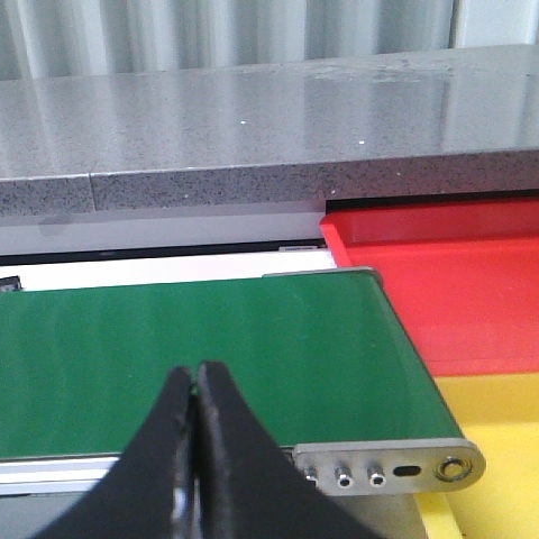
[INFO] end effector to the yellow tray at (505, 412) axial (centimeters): 18.0
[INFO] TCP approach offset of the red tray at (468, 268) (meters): 0.364
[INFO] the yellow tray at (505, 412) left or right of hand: right
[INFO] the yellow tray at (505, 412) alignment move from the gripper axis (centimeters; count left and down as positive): -18.0, 13.2
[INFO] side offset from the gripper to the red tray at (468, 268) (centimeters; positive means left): -23.8
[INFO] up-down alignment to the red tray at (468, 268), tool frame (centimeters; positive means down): 11.3
